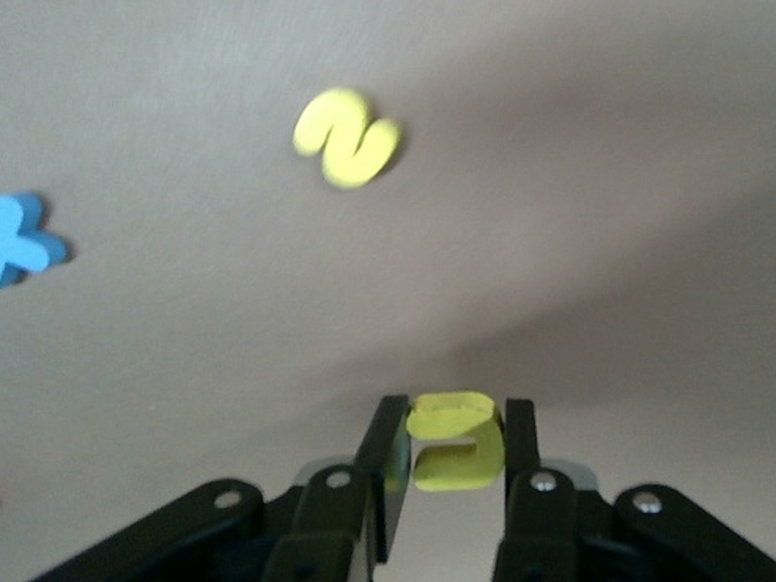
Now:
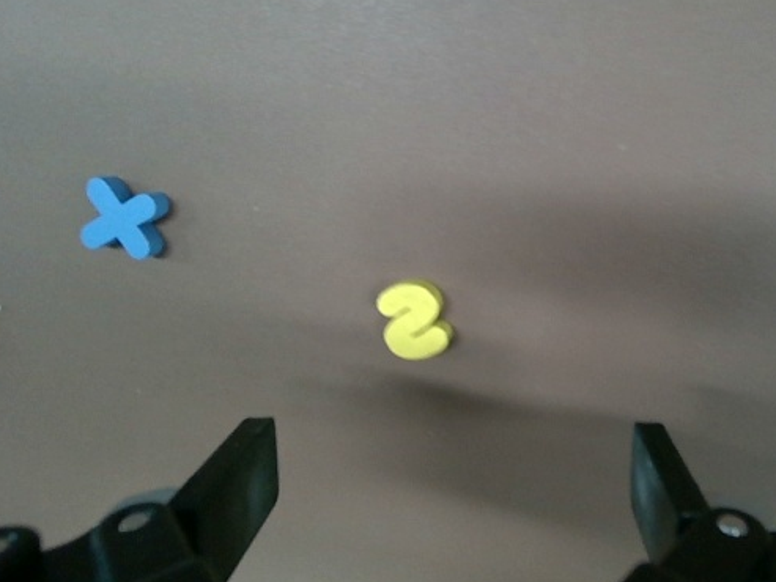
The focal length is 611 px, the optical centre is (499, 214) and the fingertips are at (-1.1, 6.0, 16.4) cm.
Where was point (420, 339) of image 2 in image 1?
[364, 151]
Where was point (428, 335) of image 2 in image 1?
[371, 141]
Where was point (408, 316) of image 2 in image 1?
[336, 134]
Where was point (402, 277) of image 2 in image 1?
[309, 96]
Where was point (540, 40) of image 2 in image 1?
out of view
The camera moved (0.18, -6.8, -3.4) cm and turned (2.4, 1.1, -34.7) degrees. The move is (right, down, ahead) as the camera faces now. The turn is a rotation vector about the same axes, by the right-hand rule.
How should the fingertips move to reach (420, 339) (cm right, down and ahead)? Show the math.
Same point in image 1: (364, 151)
Lens distortion: small
With the camera's turn undone = (364, 151) rotated by (-2.4, -1.1, 34.7) degrees = (406, 106)
Parallax in y = 106 − 339 = -233 px
Pixels from centre = 106 − 214 = -108 px
Depth = (focal length × move down − pixels from centre × move ahead) ÷ parallax = (611 × (-6.8) − (-108) × (-3.4)) ÷ (-233) = (-4154.8 − 367.2) ÷ (-233) = -4522 ÷ (-233) = 19.4 cm
Right of the camera = (x − centre x) × depth ÷ focal length = (420 − 499) × 19.4 ÷ 611 = -2.5 cm
Down from the camera = (y − centre y) × depth ÷ focal length = (339 − 214) × 19.4 ÷ 611 = 4.0 cm
Offset = (right, down, depth) − fingertips = (-2.5, 4.0, 19.4) − (-1.1, 6.0, 16.4) = (-1.4, -2.0, 3.0) cm
Is that point where the fingertips would close? no
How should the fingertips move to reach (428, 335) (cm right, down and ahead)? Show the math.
Same point in image 1: (371, 141)
Lens distortion: small
With the camera's turn undone = (371, 141) rotated by (-2.4, -1.1, 34.7) degrees = (417, 102)
Parallax in y = 102 − 335 = -233 px
Pixels from centre = 102 − 214 = -112 px
Depth = (focal length × move down − pixels from centre × move ahead) ÷ parallax = (611 × (-6.8) − (-112) × (-3.4)) ÷ (-233) = (-4154.8 − 380.8) ÷ (-233) = -4535.6 ÷ (-233) = 19.5 cm
Right of the camera = (x − centre x) × depth ÷ focal length = (428 − 499) × 19.5 ÷ 611 = -2.3 cm
Down from the camera = (y − centre y) × depth ÷ focal length = (335 − 214) × 19.5 ÷ 611 = 3.9 cm
Offset = (right, down, depth) − fingertips = (-2.3, 3.9, 19.5) − (-1.1, 6.0, 16.4) = (-1.2, -2.1, 3.1) cm
Is that point where the fingertips would close? no
